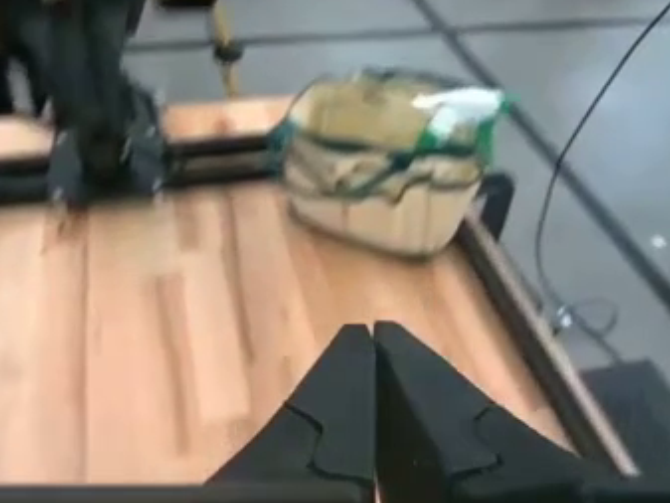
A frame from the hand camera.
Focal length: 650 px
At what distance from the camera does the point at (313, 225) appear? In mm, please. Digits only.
714

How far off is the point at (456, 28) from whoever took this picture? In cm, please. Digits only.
310.2

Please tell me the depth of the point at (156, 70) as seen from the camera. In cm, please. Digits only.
266.1

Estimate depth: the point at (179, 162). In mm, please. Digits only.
756

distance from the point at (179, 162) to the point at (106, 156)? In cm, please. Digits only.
9.5

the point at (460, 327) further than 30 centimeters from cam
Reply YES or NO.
YES.

